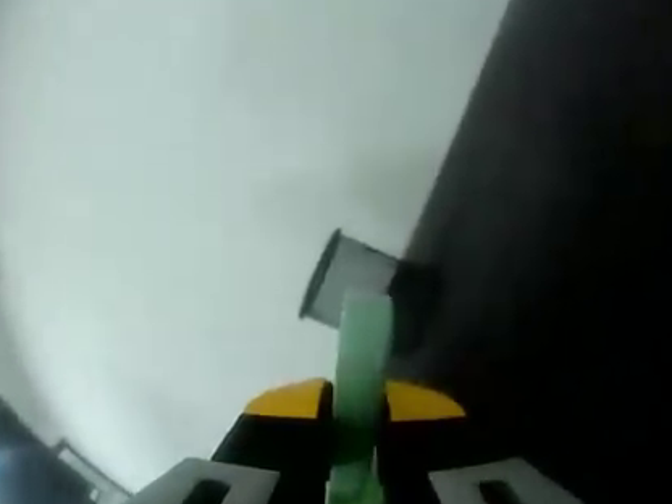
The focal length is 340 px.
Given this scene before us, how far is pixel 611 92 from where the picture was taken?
3.62 inches

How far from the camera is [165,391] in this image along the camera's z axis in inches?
34.70

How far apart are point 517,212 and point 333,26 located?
0.431m

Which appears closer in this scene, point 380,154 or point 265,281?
point 380,154

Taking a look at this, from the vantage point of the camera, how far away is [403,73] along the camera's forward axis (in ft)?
1.466

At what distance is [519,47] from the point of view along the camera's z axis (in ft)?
0.824

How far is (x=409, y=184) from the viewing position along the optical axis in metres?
0.516

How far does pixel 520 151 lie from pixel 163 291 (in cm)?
74.8

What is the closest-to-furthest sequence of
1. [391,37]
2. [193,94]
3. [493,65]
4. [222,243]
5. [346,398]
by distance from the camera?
[346,398]
[493,65]
[391,37]
[193,94]
[222,243]

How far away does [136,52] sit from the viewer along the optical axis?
0.501 meters

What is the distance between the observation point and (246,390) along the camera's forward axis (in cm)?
78.6

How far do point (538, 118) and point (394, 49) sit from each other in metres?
0.347

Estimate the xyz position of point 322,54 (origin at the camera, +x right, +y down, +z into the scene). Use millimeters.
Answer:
(-24, -299, 457)

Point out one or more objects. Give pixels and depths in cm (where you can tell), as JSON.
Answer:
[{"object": "green handle", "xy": [359, 367], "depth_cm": 9.5}, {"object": "yellow collar", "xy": [294, 401], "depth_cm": 9.8}, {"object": "mesh cup", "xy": [346, 278]}]

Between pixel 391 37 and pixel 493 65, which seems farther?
pixel 391 37

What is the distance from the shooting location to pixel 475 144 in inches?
12.46

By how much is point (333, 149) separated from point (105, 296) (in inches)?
28.94

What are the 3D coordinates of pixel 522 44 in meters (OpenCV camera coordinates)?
(0.175, -0.193, 0.242)
